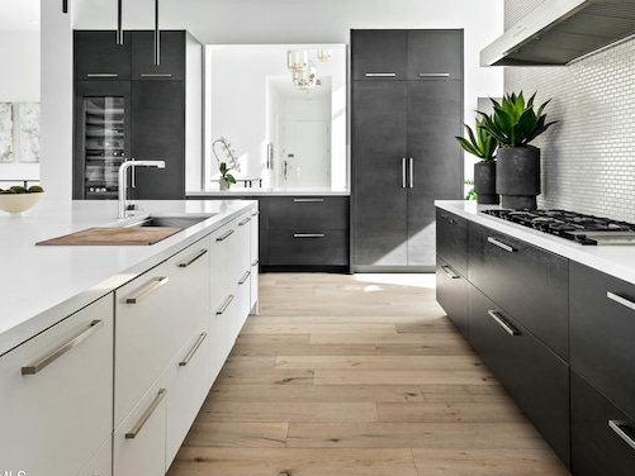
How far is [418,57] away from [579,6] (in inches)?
138

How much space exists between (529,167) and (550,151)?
236 mm

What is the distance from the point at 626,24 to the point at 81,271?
2.08m

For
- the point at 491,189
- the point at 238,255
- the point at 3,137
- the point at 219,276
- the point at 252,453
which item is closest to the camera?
the point at 252,453

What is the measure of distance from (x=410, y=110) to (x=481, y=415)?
11.9 ft

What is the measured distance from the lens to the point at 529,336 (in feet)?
6.28

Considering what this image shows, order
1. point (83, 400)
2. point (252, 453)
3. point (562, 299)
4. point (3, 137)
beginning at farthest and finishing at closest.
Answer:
point (3, 137)
point (252, 453)
point (562, 299)
point (83, 400)

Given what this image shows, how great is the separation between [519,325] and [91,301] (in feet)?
5.11

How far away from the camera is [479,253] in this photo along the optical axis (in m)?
2.62

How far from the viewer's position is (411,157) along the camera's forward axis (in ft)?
17.2

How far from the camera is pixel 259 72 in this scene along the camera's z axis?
6.32m

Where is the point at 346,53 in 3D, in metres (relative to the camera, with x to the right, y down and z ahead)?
(0.32, -1.98, 5.79)

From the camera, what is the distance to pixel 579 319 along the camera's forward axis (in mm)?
1485

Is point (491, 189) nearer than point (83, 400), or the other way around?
point (83, 400)

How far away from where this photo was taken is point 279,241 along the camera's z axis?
18.0 ft

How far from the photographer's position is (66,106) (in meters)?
5.60

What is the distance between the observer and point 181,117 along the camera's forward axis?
17.3 feet

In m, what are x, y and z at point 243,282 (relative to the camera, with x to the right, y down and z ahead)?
(-0.42, 0.26, 3.14)

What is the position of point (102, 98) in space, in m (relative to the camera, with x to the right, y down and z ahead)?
(-2.09, -1.36, 5.34)

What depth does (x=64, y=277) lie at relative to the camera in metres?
1.11

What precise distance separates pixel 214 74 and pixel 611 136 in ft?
15.9

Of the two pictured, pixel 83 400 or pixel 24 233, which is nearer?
pixel 83 400

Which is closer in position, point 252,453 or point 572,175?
point 252,453
